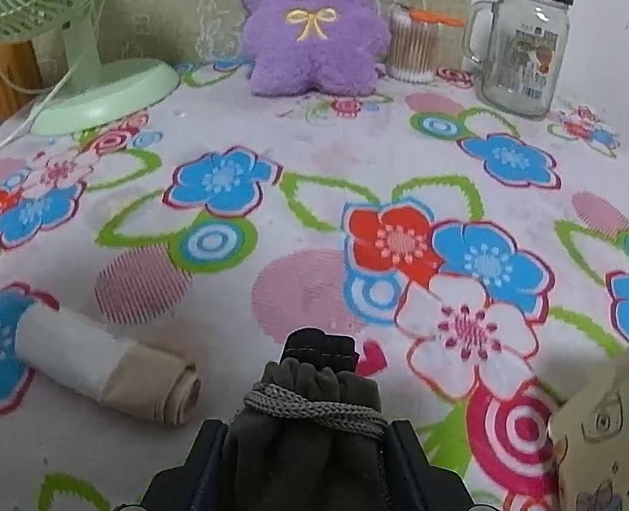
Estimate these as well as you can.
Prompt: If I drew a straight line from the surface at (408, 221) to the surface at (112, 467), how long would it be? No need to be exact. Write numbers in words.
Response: Twenty centimetres.

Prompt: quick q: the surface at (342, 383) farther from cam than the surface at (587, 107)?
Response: No.

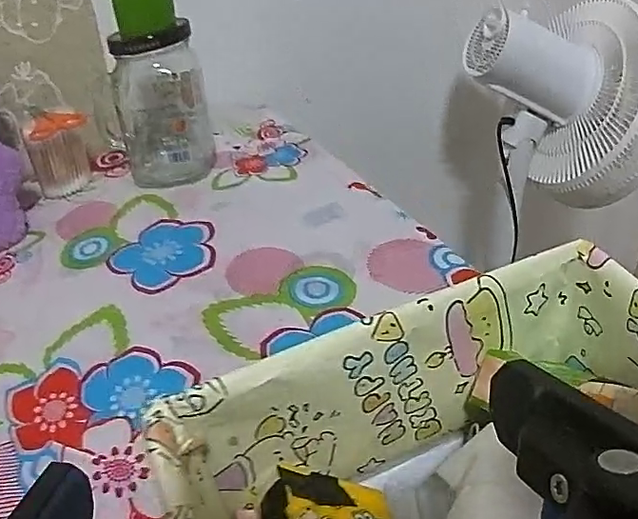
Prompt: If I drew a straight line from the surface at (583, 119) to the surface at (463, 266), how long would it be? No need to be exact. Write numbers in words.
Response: Thirty-nine centimetres.

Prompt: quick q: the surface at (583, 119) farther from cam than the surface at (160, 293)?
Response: Yes.

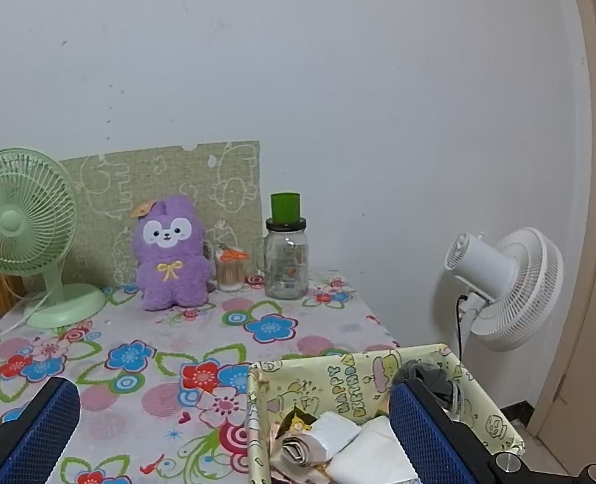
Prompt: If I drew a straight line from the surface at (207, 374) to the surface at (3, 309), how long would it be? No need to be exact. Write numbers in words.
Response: Fifty-seven centimetres.

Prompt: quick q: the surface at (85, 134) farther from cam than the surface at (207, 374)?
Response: Yes.

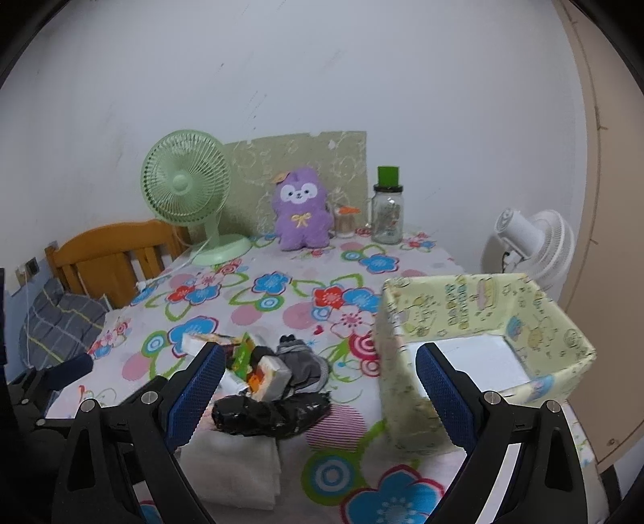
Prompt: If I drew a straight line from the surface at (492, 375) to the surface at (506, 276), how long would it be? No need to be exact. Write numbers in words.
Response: Twelve centimetres.

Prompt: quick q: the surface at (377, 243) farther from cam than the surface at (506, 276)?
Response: Yes.

